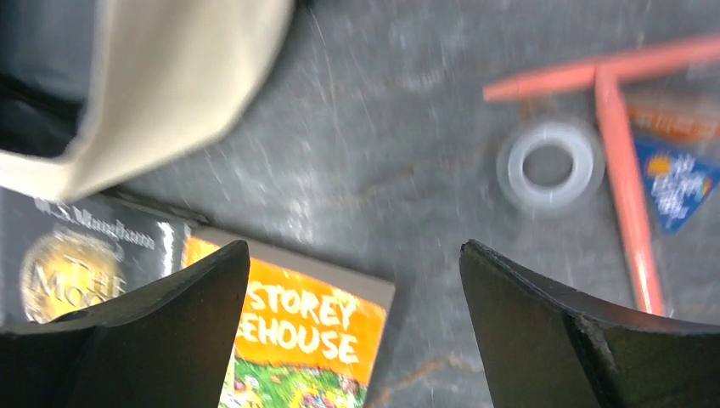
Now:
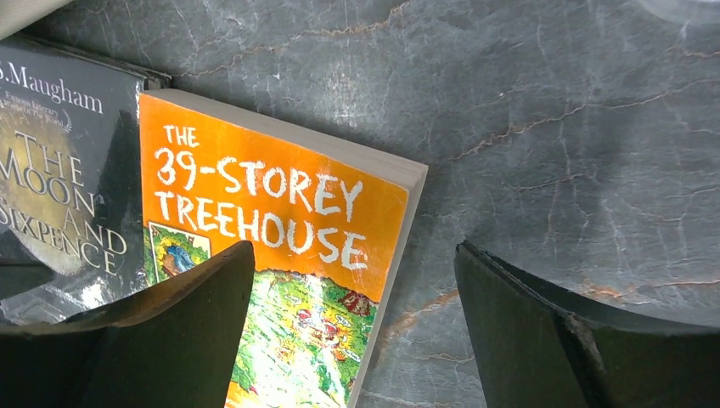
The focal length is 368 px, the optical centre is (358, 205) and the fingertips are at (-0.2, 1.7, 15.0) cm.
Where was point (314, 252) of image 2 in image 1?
[319, 351]
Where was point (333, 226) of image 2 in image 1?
[334, 333]
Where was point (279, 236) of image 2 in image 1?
[293, 340]
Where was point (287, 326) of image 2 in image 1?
[294, 407]
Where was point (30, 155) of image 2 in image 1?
[77, 276]
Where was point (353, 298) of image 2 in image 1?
[348, 384]
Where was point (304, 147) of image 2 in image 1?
[311, 277]
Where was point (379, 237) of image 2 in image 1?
[366, 340]
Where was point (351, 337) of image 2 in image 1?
out of view
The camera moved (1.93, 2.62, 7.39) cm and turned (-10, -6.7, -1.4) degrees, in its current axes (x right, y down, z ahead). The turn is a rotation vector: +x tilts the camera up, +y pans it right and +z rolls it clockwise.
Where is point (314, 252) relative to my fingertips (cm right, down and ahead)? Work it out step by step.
Match in image 1: (319, 351)
Lens distortion: small
With the camera's turn undone = (319, 351) rotated by (10, 6.7, 1.4) degrees = (361, 280)
Shift in x = 361 - 314 = 47 px
Pixels from centre = 361 - 358 = 3 px
Depth = (focal length * move right - pixels from centre * move ahead) / shift = (368 * 1.93 - 3 * 7.39) / 47 = (710.24 - 22.17) / 47 = 688.07 / 47 = 14.6 cm
Right of the camera = (x - centre x) * depth / focal length = (314 - 358) * 14.6 / 368 = -1.7 cm
Down from the camera = (y - centre y) * depth / focal length = (252 - 205) * 14.6 / 368 = 1.9 cm
Offset = (right, down, depth) - fingertips = (-1.7, 1.9, 14.6) - (-0.2, 1.7, 15.0) = (-1.5, 0.2, -0.4) cm
Between the fingers? yes
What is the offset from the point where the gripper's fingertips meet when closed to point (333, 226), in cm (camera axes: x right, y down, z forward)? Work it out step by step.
Match in image 1: (334, 333)
Lens distortion: small
With the camera's turn undone = (334, 333) rotated by (10, 6.7, 1.4) degrees = (375, 264)
Shift in x = 375 - 333 = 42 px
Pixels from centre = 375 - 358 = 17 px
Depth = (focal length * move right - pixels from centre * move ahead) / shift = (368 * 1.93 - 17 * 7.39) / 42 = (710.24 - 125.63) / 42 = 584.61 / 42 = 13.9 cm
Right of the camera = (x - centre x) * depth / focal length = (333 - 358) * 13.9 / 368 = -0.9 cm
Down from the camera = (y - centre y) * depth / focal length = (226 - 205) * 13.9 / 368 = 0.8 cm
Offset = (right, down, depth) - fingertips = (-0.9, 0.8, 13.9) - (-0.2, 1.7, 15.0) = (-0.7, -0.9, -1.1) cm
Between the fingers? maybe
